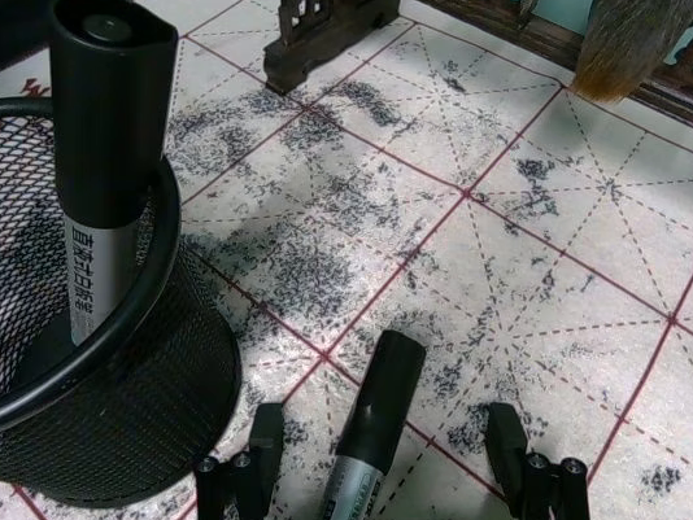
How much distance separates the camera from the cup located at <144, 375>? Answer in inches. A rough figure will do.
I'd say 5 inches.
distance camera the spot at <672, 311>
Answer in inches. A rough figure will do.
Looks like 8 inches.
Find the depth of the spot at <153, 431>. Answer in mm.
Roughly 141 millimeters from the viewpoint.
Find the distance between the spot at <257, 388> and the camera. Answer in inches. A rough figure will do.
Roughly 7 inches from the viewpoint.
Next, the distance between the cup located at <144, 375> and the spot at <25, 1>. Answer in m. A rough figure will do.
Around 0.32 meters, point to point.
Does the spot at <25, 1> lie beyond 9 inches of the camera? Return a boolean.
True
